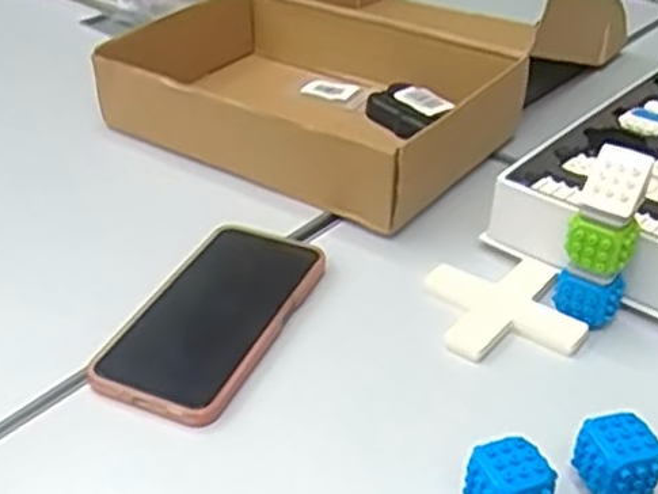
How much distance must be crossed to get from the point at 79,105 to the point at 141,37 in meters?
0.442

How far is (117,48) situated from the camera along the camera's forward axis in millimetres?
747

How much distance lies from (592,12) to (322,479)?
527mm

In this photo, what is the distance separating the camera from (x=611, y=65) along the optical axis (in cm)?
87.4

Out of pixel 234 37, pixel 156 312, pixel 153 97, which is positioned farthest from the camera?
pixel 234 37

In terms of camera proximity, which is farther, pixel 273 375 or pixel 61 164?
pixel 61 164

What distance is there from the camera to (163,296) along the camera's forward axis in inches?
20.98

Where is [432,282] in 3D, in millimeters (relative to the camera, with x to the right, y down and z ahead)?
(67, 24, 561)

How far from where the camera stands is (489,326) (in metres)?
0.519

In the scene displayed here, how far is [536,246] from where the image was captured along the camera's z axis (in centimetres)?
58.2

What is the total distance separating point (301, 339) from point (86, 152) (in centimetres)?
79.4

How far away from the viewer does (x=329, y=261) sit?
580mm

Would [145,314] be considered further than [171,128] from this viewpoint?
No

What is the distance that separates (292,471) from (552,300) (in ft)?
0.643

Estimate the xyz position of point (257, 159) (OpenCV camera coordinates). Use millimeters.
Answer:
(-57, -70, 678)

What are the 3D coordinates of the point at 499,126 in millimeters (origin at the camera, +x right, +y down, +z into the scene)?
(138, -97, 696)

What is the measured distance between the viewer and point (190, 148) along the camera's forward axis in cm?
70.8

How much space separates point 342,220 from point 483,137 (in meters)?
0.141

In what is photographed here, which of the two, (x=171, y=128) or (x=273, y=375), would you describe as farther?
(x=171, y=128)

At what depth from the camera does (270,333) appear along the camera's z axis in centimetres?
51.3

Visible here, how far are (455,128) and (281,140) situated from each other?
0.417 feet

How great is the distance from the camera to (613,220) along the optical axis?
1.617ft

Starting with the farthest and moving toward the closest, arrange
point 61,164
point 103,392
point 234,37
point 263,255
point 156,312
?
point 61,164 > point 234,37 > point 263,255 > point 156,312 > point 103,392
